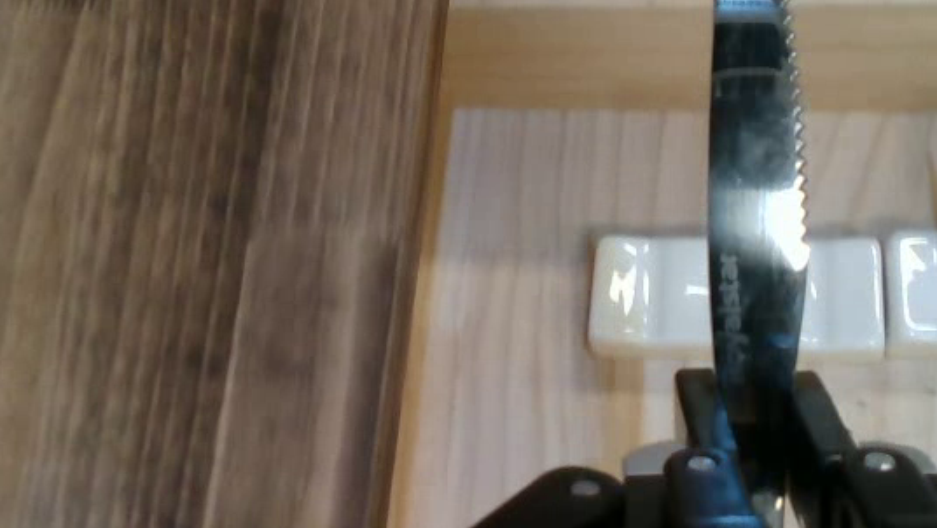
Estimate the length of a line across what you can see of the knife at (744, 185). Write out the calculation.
True span ≈ 1.5 cm
Edge pixels: (708, 185), (803, 185)
Apparent span = 803 − 708 = 95 px
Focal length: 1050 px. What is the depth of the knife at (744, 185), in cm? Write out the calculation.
Distance = focal length × true span / apparent span = 1050 × 1.5 / 95 = 16.6 cm
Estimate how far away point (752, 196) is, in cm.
16.9
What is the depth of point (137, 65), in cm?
34.7
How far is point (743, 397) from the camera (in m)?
0.17
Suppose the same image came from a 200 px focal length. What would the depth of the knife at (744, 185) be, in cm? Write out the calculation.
Distance = focal length × true span / apparent span = 200 × 1.5 / 95 = 3.2 cm
